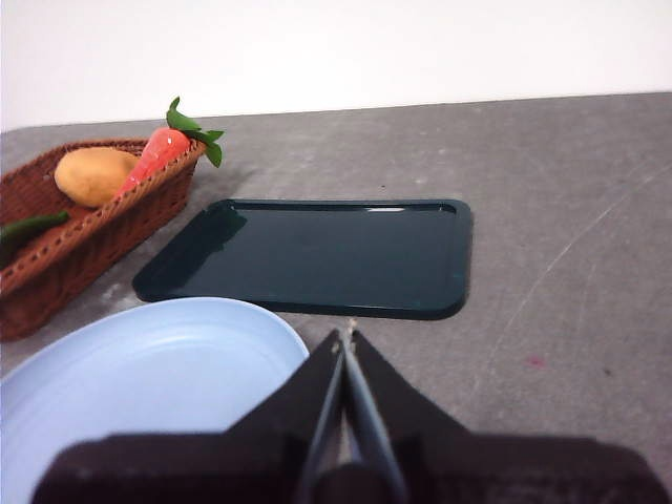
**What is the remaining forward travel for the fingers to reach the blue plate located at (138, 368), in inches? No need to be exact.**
6 inches.

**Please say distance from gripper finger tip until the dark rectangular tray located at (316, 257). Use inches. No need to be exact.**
10 inches.

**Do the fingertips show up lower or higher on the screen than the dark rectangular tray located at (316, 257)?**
Lower.

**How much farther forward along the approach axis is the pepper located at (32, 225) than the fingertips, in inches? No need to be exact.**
13 inches.

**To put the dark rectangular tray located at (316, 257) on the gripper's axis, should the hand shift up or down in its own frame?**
Down.

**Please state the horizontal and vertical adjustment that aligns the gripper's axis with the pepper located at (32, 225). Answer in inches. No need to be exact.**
Left 12 inches; down 3 inches.

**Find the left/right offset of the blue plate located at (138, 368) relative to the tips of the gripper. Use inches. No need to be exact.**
Left 5 inches.

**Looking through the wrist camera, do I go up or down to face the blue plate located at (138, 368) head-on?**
Down.

